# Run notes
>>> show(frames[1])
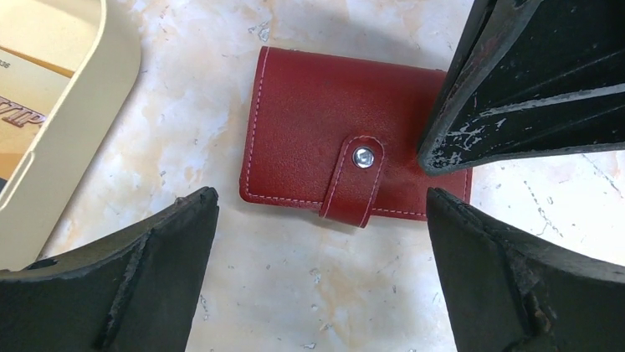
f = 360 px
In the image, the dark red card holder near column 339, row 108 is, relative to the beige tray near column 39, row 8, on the right.
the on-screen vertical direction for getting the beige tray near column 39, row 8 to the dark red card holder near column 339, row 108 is down
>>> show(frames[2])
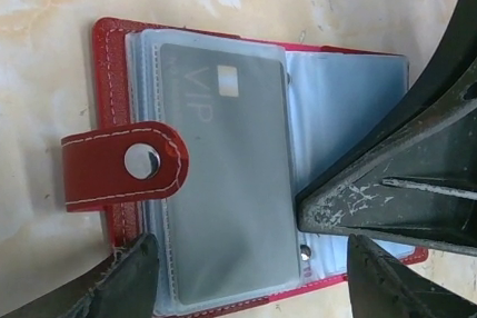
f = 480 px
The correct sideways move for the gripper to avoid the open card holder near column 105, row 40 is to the right.
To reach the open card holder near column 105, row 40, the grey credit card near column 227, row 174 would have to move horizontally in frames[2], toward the left.
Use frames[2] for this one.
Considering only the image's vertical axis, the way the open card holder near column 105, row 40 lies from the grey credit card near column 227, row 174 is up.
